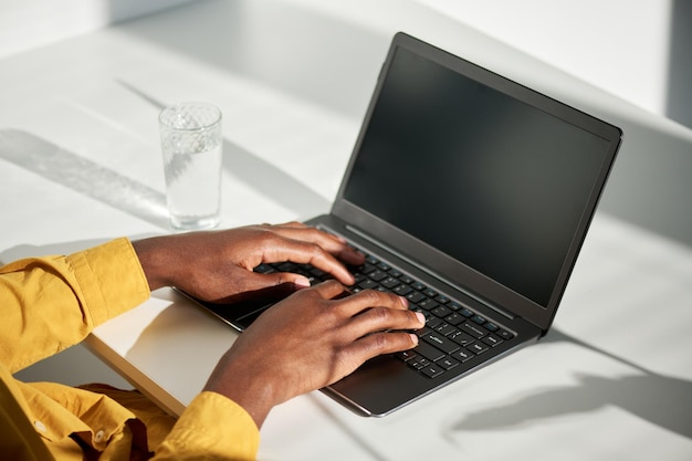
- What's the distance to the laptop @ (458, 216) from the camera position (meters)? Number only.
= 1.53
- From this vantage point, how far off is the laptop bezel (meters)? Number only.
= 1.54
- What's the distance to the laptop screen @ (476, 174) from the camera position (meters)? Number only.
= 1.53
